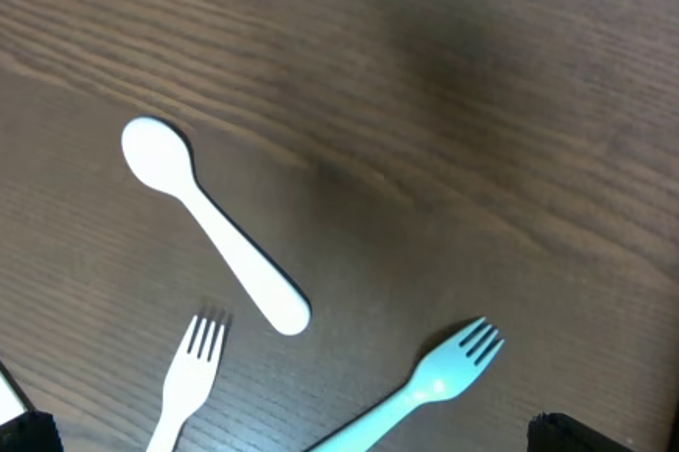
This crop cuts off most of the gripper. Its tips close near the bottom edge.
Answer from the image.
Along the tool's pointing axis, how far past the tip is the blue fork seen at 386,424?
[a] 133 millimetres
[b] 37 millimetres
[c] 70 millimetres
a
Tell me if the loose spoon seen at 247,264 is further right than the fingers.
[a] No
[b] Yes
a
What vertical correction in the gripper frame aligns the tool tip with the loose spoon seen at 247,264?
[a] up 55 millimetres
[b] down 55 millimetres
b
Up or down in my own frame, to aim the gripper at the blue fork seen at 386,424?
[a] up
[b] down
b
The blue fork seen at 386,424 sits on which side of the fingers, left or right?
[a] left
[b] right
b
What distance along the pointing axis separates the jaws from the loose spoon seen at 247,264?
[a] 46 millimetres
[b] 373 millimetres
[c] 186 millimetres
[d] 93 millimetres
c
